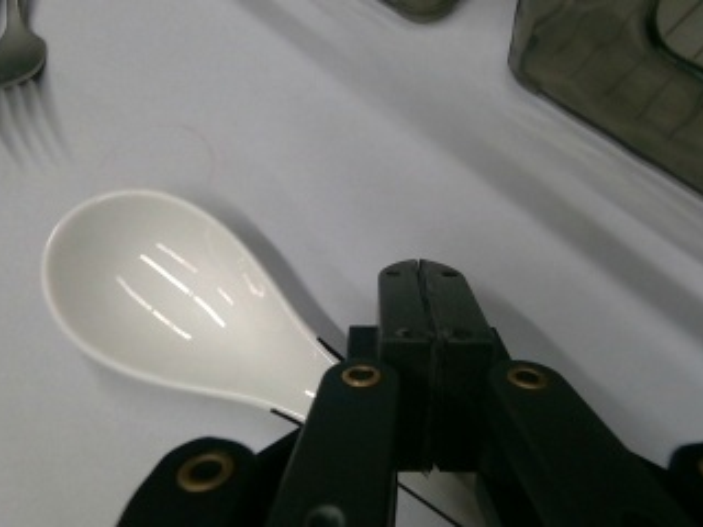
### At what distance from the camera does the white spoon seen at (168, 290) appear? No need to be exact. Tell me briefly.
It's about 123 millimeters away.

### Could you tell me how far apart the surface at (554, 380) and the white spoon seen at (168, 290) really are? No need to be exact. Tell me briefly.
They're about 95 millimeters apart.

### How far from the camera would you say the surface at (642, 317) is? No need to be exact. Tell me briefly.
That's 105 millimeters.

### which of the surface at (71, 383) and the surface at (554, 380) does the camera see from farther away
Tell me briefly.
That would be the surface at (71, 383).

